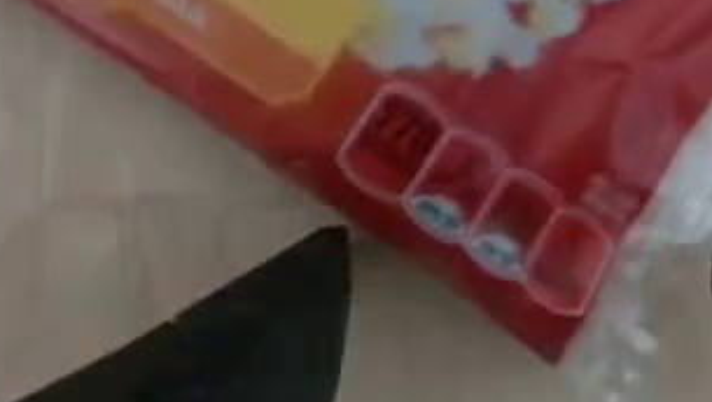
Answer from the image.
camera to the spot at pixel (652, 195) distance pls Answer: The camera is 10.1 centimetres from the spot at pixel (652, 195).
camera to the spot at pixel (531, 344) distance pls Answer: The camera is 10.1 centimetres from the spot at pixel (531, 344).
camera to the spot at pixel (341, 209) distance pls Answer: The camera is 10.1 centimetres from the spot at pixel (341, 209).
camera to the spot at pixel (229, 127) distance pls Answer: The camera is 10.0 centimetres from the spot at pixel (229, 127).
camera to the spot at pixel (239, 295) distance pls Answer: The camera is 8.4 centimetres from the spot at pixel (239, 295).
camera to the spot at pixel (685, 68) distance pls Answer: The camera is 9.9 centimetres from the spot at pixel (685, 68).
